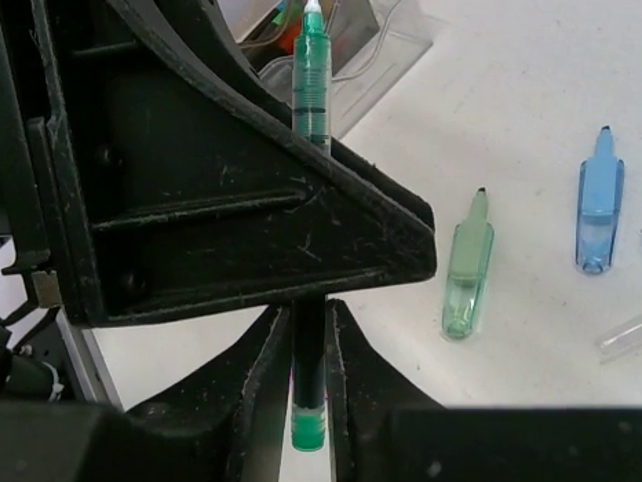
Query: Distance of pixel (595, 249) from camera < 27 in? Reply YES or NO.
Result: YES.
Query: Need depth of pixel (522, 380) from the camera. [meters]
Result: Around 0.315 m.
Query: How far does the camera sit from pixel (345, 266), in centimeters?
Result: Around 12.9 cm.
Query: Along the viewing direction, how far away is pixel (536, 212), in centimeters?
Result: Around 37.1 cm.
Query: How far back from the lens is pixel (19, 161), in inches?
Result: Around 5.0 in.
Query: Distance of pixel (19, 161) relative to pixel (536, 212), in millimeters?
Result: Around 329 mm.
